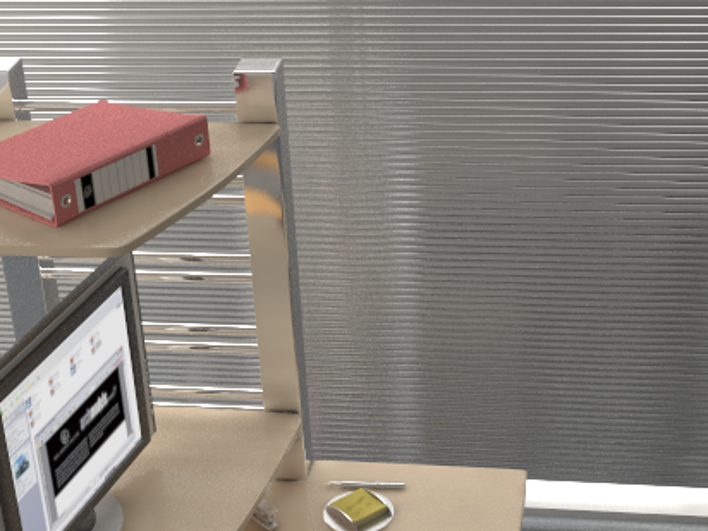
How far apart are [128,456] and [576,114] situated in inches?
55.7

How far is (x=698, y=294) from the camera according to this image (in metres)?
3.65

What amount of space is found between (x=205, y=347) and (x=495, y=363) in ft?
3.83

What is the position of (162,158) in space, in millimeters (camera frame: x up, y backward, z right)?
(167, -2387, -301)

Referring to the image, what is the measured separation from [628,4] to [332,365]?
119cm

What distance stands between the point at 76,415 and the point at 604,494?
192cm

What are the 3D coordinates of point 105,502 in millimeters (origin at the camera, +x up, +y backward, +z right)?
(-407, -2612, -426)

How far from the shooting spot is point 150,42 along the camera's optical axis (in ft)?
11.7

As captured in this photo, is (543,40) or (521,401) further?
(521,401)

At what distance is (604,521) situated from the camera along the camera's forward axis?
12.8 ft

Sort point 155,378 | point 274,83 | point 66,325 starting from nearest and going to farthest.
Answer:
point 66,325
point 274,83
point 155,378

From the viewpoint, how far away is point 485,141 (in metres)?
3.55

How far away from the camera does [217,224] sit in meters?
3.75

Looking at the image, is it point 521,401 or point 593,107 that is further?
point 521,401

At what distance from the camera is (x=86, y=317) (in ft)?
7.94

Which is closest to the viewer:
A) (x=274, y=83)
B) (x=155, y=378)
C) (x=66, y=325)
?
(x=66, y=325)

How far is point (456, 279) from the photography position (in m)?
3.73

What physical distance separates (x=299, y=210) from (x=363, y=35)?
480 mm

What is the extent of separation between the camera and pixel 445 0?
11.2 feet

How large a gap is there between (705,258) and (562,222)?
0.35 meters

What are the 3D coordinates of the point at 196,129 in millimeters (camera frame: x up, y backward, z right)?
(217, -2428, -251)

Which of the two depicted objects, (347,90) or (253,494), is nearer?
(253,494)

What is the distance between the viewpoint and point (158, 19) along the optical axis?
3.53 meters
